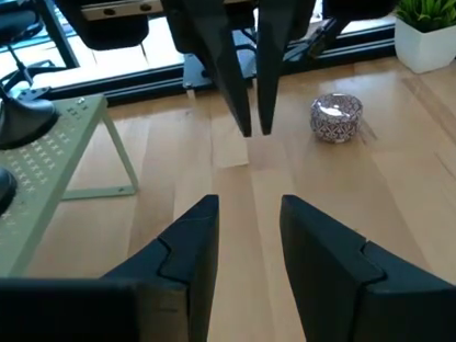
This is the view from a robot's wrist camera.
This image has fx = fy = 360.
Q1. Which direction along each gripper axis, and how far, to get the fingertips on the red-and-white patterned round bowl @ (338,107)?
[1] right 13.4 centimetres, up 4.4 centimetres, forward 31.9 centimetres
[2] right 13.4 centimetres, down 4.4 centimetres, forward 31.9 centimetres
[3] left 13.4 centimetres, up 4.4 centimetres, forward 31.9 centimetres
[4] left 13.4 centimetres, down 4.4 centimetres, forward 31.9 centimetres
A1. 2

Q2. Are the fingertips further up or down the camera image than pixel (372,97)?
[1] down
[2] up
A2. 1

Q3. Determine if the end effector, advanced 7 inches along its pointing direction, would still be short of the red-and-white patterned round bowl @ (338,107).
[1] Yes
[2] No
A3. 1

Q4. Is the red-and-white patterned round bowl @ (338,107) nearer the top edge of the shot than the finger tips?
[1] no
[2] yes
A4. 2

